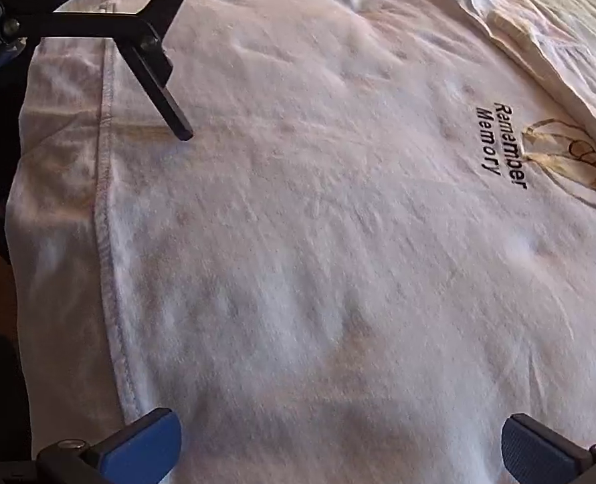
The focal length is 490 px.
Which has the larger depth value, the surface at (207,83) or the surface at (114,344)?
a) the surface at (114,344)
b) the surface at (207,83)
b
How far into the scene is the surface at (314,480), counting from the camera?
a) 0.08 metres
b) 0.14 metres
b
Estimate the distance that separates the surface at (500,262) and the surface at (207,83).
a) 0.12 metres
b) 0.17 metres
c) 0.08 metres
b
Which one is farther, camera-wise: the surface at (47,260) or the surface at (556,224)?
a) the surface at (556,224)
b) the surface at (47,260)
a
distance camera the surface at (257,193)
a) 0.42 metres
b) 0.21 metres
b
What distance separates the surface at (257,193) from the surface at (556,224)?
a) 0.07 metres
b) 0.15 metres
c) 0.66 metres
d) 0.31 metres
b
